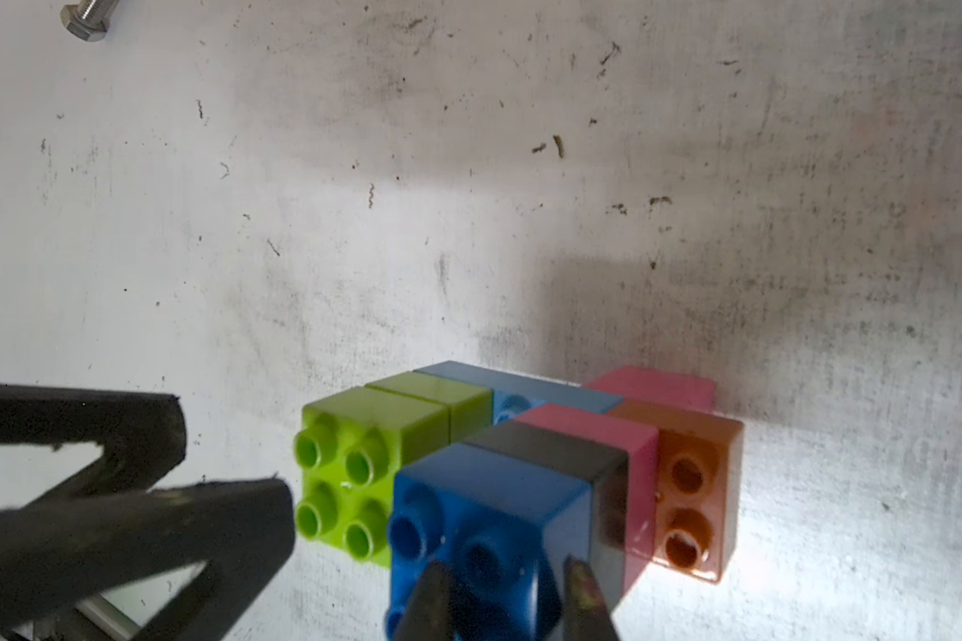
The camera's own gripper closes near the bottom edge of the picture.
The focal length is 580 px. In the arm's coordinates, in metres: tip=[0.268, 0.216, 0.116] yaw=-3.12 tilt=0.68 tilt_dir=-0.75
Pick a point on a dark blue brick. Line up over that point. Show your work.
Dark blue brick: at (510, 490)
Spot straight below the gripper: (513, 601)
Offset right in the image ≈ -0.003 m
Offset up in the image ≈ 0.015 m
Image right, in the arm's axes = (cos(yaw), sin(yaw)) = (cos(-3.12), sin(-3.12)) = (-1.000, -0.022)
Image up, in the arm's axes = (-sin(yaw), cos(yaw)) = (0.022, -1.000)
Move = offset right × image right + offset up × image up = -0.003 × (-1.000, -0.022) + 0.015 × (0.022, -1.000) = (0.003, -0.015) m
New position = tip + move = (0.268, 0.216) + (0.003, -0.015) = (0.271, 0.201) m
Distance to move = √(0.003² + (-0.015)²) = 0.015 m
Lined up before moving (within 0.02 m)? 0.015 < 0.02, so yes
